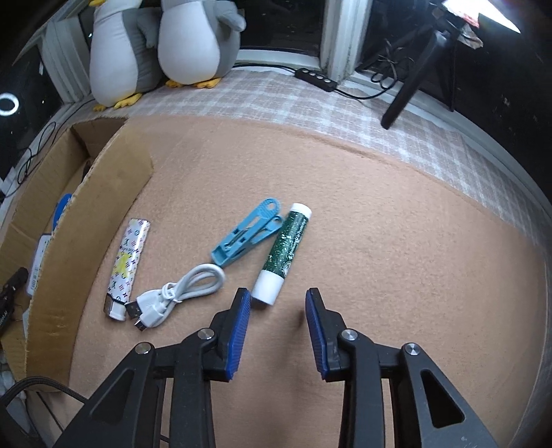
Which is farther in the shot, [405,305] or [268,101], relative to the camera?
[268,101]

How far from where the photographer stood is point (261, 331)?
12.7 cm

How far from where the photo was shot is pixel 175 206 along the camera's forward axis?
0.533ft

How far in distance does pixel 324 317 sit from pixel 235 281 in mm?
70

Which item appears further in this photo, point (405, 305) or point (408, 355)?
point (405, 305)

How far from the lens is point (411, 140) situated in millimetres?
207

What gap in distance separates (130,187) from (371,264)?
207 millimetres

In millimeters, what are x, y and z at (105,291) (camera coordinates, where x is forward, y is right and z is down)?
(132, -144, 43)

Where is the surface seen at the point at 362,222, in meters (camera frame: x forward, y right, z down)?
(0.158, 0.067, -0.014)

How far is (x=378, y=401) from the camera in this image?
4.4 centimetres

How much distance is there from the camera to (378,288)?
13.8cm

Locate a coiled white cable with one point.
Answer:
[179,293]

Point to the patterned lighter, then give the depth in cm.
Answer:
[126, 267], 13.1 cm

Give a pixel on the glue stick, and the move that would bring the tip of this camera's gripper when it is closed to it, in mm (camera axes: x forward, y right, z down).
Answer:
(282,253), offset (3, 2, -28)

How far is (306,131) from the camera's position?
0.646ft

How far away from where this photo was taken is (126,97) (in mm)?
245

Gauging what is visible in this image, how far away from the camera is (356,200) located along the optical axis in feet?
0.543

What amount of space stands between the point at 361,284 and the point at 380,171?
11.1cm

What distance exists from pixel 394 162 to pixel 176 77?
32.2 cm

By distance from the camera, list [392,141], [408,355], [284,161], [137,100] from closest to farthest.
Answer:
1. [408,355]
2. [284,161]
3. [392,141]
4. [137,100]
